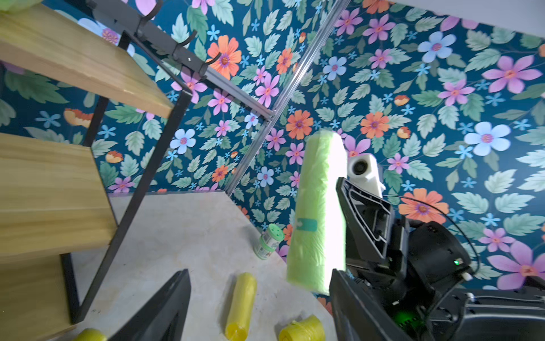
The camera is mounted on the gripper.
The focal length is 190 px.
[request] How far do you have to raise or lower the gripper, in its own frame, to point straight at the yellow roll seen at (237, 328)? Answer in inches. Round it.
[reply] 14 down
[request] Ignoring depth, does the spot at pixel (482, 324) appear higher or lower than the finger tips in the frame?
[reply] Lower.
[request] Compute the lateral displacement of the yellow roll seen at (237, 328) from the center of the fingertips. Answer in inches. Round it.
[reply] 2 to the left
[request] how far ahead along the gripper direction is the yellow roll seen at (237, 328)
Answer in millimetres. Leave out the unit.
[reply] 155
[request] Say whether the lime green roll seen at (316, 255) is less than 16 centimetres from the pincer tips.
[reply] Yes.
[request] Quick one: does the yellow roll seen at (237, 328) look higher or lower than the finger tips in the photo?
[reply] Lower.
